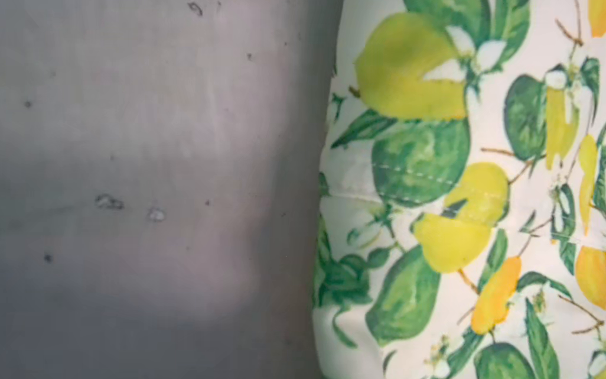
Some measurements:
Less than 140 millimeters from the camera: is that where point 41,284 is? yes
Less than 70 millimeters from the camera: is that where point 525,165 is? no
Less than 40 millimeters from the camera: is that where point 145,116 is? no
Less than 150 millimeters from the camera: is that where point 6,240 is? yes
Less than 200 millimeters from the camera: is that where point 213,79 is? yes
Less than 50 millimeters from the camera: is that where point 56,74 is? no
